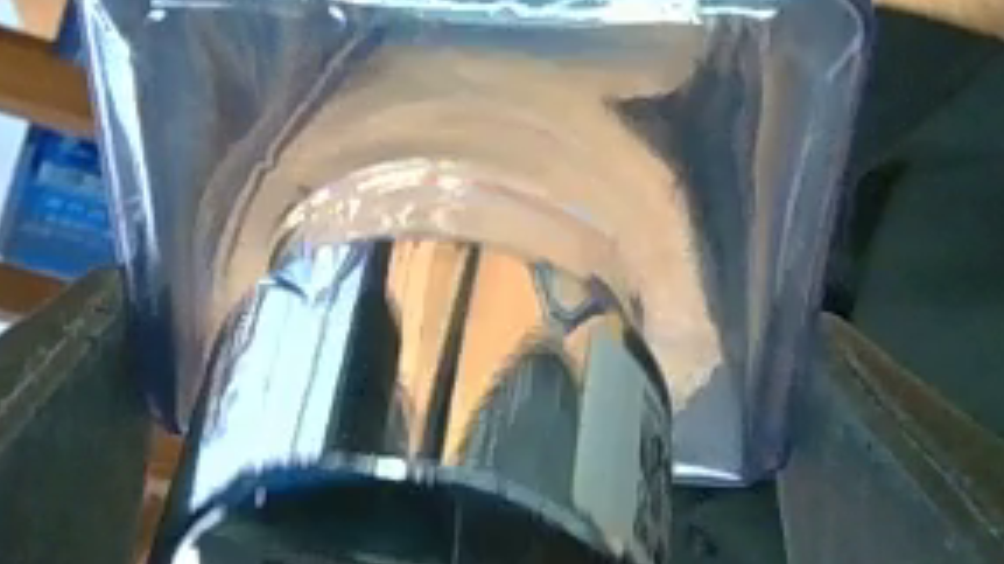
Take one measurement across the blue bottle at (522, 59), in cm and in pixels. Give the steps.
Actual size ≈ 6.0 cm
Endpoints: (100, 109), (865, 20)
Apparent size = √((865 - 100)² + (109 - 20)²) = 770 px
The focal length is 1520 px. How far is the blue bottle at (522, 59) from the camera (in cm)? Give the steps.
Distance from the camera = focal length × actual size / apparent size = 1520 × 6.0 / 770 = 11.8 cm
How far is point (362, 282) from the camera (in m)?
0.110
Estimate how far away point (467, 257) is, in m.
0.111
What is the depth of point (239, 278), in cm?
12.5
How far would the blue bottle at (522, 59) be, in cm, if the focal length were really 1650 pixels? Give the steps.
Distance from the camera = focal length × actual size / apparent size = 1650 × 6.0 / 770 = 12.9 cm
